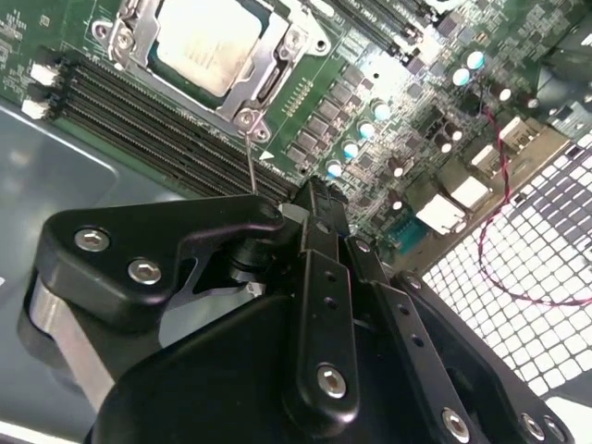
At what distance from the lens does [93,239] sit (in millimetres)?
70

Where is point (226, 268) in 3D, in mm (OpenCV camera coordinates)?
(-20, 14, 108)

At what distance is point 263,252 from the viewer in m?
0.109

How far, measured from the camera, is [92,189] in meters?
0.209

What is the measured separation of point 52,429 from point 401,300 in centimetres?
29.2

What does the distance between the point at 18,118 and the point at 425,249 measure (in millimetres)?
241

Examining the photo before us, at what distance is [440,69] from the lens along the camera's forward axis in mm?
185

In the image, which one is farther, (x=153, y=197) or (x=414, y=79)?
(x=153, y=197)

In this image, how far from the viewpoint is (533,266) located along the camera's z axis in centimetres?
15.4

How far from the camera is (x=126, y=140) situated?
0.686 ft

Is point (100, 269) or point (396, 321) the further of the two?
point (396, 321)

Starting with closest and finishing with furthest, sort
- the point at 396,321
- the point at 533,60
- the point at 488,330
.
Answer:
the point at 396,321, the point at 488,330, the point at 533,60

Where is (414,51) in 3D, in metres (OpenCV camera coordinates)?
(0.056, -0.079, 0.170)

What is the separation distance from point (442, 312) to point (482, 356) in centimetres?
1.6

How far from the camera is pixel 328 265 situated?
0.096 meters

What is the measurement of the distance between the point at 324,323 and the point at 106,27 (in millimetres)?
185

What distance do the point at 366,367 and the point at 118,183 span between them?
7.33 inches

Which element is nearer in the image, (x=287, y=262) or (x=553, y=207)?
(x=287, y=262)

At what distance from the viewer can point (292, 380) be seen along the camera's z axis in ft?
0.201

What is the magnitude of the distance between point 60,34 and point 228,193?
11.8 cm

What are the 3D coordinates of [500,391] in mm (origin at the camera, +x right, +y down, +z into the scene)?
(48, 39, 84)

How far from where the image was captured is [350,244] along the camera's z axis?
4.88 inches

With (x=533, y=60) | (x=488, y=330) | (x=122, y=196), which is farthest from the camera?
(x=122, y=196)
